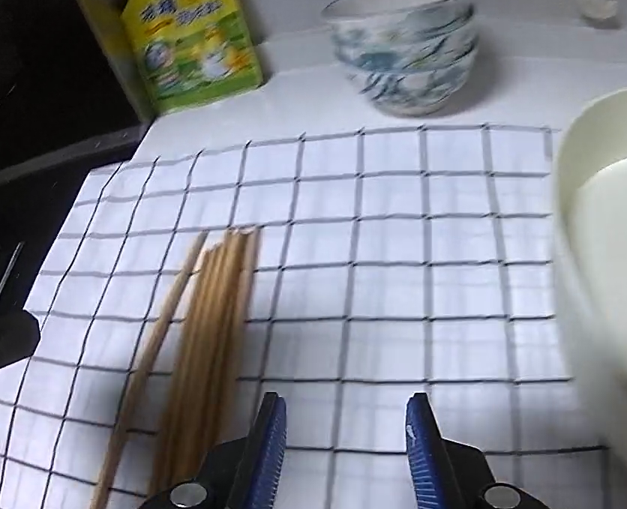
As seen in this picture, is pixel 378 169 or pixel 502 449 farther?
pixel 378 169

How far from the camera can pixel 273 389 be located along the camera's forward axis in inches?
9.99

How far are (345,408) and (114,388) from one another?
6.14 inches

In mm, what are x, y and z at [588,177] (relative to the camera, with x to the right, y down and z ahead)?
(179, -55, 262)

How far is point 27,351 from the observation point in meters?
0.15

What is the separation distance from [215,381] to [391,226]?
15.2 centimetres

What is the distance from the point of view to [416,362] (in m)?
0.24

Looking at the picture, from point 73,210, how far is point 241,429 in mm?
284

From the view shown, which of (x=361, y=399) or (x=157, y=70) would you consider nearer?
(x=361, y=399)

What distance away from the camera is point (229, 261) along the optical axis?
31.4cm

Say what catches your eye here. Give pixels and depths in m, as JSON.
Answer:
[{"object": "white checked cloth", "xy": [380, 241], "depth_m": 0.301}, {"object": "yellow refill pouch", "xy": [191, 25], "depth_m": 0.431}]

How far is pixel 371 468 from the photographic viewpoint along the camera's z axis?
0.21m

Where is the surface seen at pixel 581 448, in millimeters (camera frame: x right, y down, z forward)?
(137, 97, 191)

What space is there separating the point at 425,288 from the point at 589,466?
0.464ft

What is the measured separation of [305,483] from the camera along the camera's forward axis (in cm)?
21.5

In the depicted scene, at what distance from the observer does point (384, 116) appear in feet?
1.29

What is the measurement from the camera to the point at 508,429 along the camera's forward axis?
0.683ft

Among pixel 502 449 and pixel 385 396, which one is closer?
pixel 502 449
